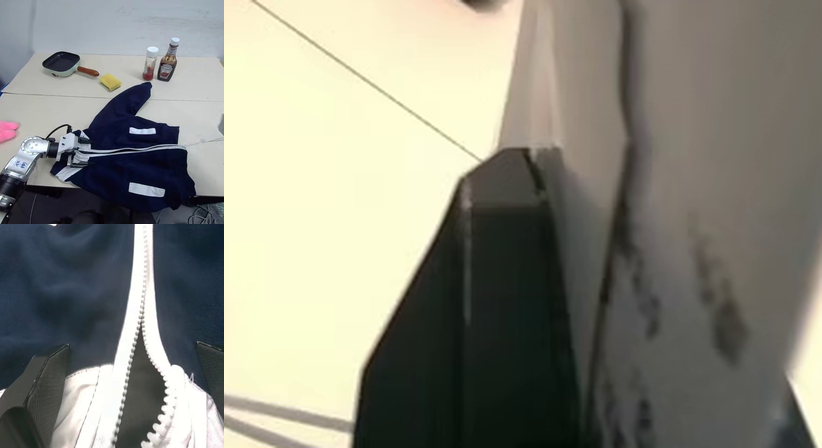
What's the as-the-crow-flies distance from the white paper tag near 744,14 to the spot at 549,339, in centimetres? Round it. Don't use digits.

Three centimetres.

Depth reading at the white paper tag near 744,14, in centimetres? Round it. Don't use digits.

Five centimetres.

How far apart are the spot at 693,252 and the spot at 670,78 in real space, point to point, in centimetres? Round it. Don't use digits.

One centimetre.

I want to know how far the spot at 693,252 is from the camera. Measure in centimetres. Round it. Don't use digits.

Five centimetres.

What depth does the camera see the spot at 783,332 at, in centimetres? Round it. Don't use digits.

Four centimetres.

